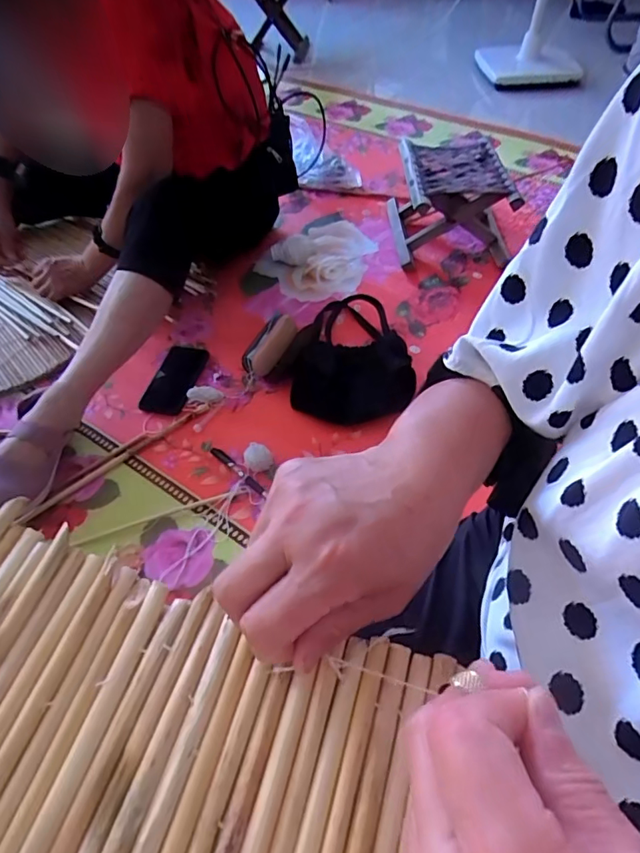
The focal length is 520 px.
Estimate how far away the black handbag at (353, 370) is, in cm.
95.7
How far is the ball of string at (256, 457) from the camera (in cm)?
83.2
